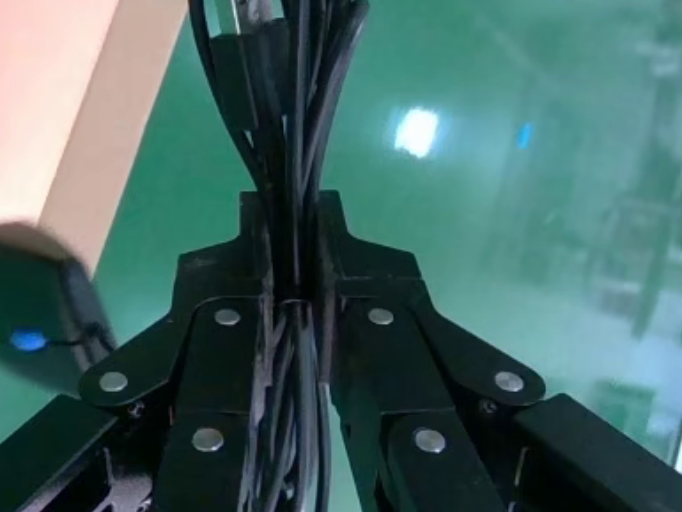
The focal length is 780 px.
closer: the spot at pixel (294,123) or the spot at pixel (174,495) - The spot at pixel (174,495)
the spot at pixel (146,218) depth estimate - 53.5 centimetres
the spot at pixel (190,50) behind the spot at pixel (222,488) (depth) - 45.2 centimetres
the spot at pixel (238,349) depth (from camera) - 10.6 centimetres
